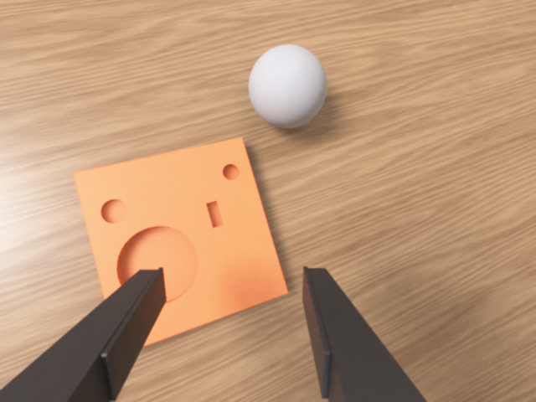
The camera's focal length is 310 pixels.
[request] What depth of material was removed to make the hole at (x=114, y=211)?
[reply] 0.3cm.
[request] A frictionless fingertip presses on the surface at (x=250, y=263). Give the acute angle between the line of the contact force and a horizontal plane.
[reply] 90°.
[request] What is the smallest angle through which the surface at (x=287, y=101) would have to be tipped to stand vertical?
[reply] 41°.
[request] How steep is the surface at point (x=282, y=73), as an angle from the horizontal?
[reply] 25°.
